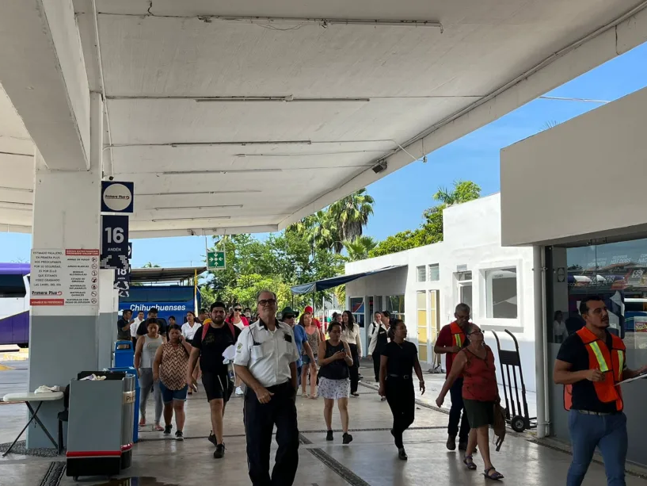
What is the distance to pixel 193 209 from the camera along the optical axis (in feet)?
65.4

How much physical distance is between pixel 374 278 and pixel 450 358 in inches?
604

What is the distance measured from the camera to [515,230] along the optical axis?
375 inches

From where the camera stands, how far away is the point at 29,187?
590 inches

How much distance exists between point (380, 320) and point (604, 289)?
25.3 feet

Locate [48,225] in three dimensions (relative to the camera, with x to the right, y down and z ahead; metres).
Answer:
(-3.40, -0.22, 9.04)

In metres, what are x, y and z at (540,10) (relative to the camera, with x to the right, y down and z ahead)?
(2.16, -2.31, 7.17)

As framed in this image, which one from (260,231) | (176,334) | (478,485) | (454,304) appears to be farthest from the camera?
(260,231)

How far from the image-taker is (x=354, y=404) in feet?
43.3

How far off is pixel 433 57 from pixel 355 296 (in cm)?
1819

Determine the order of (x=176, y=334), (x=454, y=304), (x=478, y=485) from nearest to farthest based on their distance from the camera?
(x=478, y=485), (x=176, y=334), (x=454, y=304)

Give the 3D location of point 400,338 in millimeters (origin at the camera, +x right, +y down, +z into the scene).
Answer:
(913, 1138, 8595)

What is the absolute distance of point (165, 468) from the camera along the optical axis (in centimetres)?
805

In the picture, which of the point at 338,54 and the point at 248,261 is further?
the point at 248,261

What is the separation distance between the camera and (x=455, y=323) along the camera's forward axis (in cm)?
899

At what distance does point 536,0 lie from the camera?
273 inches

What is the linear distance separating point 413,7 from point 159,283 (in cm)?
2999

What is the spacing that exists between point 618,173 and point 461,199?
3807cm

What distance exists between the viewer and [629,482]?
719 cm

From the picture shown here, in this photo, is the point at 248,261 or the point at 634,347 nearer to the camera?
the point at 634,347

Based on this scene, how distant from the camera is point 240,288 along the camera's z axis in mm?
40964

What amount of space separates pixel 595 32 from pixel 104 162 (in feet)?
29.1

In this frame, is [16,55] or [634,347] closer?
[16,55]
